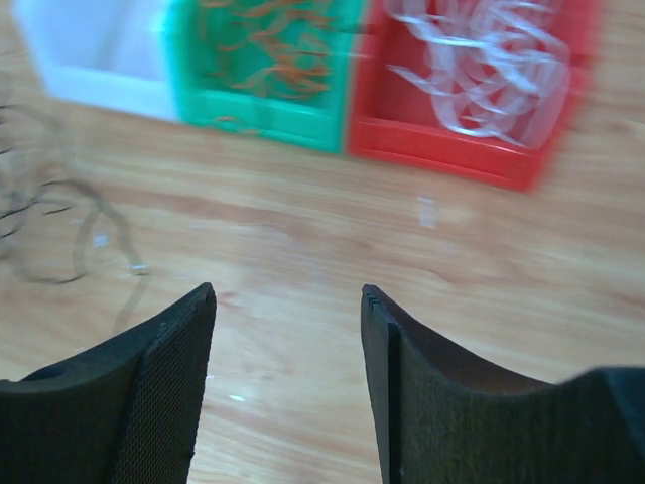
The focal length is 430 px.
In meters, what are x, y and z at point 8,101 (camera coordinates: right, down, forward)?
(-0.284, -0.127, 0.376)

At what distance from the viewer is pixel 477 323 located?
28.5cm

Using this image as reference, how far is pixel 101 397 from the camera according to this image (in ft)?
0.213

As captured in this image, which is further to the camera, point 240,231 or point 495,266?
point 240,231

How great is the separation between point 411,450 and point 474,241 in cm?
23.1

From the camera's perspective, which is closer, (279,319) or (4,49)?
(279,319)

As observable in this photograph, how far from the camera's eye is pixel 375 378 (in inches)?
4.79

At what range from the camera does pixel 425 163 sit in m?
0.279

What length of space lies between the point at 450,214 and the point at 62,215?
0.307m

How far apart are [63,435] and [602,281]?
30.5 centimetres

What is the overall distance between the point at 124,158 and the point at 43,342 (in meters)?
0.160

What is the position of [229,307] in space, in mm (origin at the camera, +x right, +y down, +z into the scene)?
(-68, 47, 314)

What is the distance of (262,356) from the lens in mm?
304

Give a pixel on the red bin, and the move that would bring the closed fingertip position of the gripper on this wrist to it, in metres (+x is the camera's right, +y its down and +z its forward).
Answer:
[447,161], offset (0.089, -0.068, 0.122)

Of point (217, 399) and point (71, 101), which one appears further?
point (71, 101)

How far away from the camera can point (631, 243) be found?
278mm

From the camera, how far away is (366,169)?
0.313m

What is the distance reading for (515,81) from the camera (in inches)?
9.79
